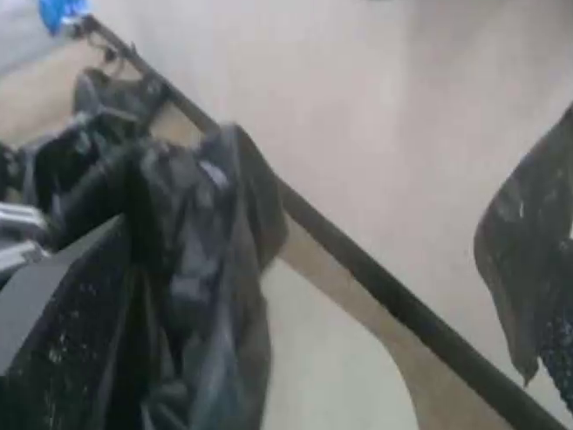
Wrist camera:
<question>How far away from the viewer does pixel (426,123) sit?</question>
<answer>Approximately 52.0 cm</answer>
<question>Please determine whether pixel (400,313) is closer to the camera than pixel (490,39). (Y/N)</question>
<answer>N</answer>
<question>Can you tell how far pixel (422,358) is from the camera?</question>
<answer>Approximately 66.2 cm</answer>
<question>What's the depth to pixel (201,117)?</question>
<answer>Approximately 109.4 cm</answer>
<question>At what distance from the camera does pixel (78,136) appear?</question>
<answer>Approximately 71.8 cm</answer>
